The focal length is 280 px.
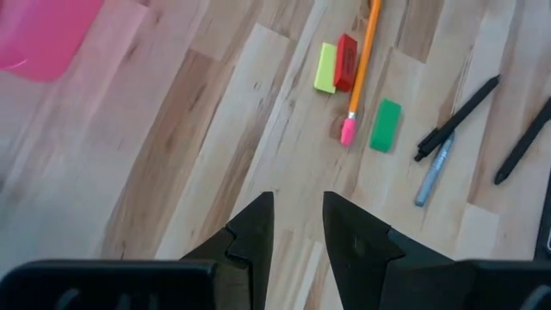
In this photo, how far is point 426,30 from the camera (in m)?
0.299

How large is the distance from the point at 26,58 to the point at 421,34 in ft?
1.201

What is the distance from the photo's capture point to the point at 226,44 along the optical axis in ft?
0.831

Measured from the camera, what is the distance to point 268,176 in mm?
250

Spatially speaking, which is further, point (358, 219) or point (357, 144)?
point (357, 144)

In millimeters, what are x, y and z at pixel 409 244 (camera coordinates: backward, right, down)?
(-66, 31, 21)

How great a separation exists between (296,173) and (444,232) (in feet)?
0.541

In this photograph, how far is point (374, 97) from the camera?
277 mm

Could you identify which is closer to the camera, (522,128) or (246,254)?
(246,254)

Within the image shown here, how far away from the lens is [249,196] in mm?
245

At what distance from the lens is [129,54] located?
0.772 feet

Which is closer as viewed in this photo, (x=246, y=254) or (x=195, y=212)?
(x=246, y=254)

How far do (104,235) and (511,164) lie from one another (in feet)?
1.309

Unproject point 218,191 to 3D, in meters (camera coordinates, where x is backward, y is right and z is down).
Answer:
(-0.240, -0.051, 0.029)

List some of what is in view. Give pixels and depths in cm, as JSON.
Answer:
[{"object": "yellow eraser", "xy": [325, 68], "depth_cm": 26.6}, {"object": "green eraser", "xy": [385, 127], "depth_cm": 27.0}, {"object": "red block", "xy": [346, 61], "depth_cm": 26.0}]

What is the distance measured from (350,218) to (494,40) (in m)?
0.360

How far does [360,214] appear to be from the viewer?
8.4 cm

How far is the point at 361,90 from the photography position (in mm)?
275
